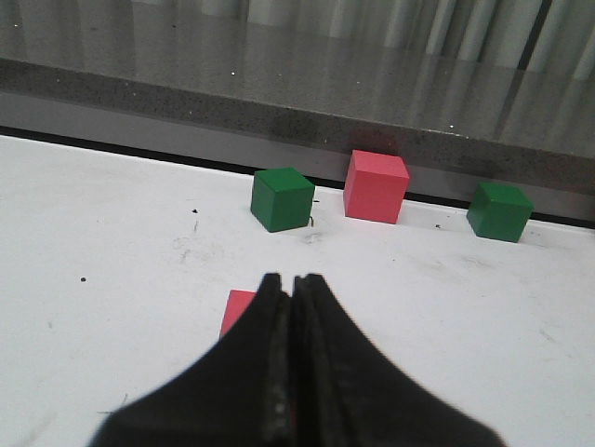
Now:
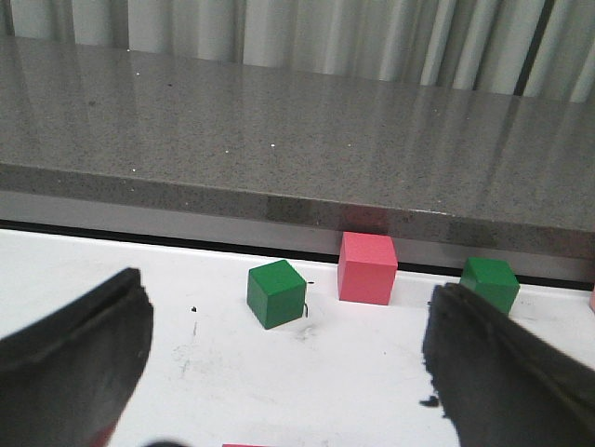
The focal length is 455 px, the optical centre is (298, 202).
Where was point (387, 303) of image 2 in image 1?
[394, 222]
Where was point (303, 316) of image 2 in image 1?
[309, 225]
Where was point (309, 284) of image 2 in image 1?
[314, 202]
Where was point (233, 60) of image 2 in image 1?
[237, 18]
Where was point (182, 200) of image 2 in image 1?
[186, 109]
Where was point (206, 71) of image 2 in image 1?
[211, 22]
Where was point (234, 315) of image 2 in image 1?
[237, 219]
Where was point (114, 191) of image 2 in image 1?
[115, 95]
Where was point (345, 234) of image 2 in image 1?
[354, 152]
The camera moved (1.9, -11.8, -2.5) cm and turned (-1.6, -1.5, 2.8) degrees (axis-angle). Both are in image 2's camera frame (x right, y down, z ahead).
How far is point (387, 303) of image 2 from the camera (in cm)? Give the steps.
Match in image 1: (394, 222)
Lens distortion: small
Without the rotation = (394, 222) rotated by (1.6, 1.5, -2.8) degrees = (407, 204)
Disparity in y = 204 − 303 = -99 px
Pixels from centre = 204 − 202 = 2 px
Depth = (focal length × move down − pixels from centre × move ahead) / disparity = (455 × (-11.8) − 2 × (-2.5)) / (-99) = (-5369 − (-5)) / (-99) = -5364 / (-99) = 54.2 cm
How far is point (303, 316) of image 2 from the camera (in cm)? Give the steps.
Match in image 1: (309, 225)
Lens distortion: small
Without the rotation = (309, 225) rotated by (1.6, 1.5, -2.8) degrees = (322, 211)
Disparity in y = 211 − 316 = -105 px
Pixels from centre = 211 − 202 = 9 px
Depth = (focal length × move down − pixels from centre × move ahead) / disparity = (455 × (-11.8) − 9 × (-2.5)) / (-105) = (-5369 − (-22.5)) / (-105) = -5346.5 / (-105) = 50.9 cm
